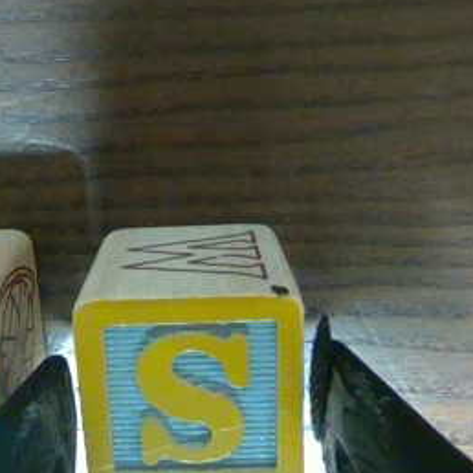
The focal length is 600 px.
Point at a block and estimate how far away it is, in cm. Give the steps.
Pixel: (189, 336)
Edge pixels: (77, 362), (302, 355)
Size in the image = √((302 - 77)² + (362 - 355)²) = 225 px
Physical size ≈ 2.9 cm
Depth = focal length · physical size / size in the image = 600 · 2.9 / 225 = 7.7 cm
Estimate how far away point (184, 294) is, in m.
0.077
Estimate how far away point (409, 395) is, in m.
0.111
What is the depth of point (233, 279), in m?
0.081
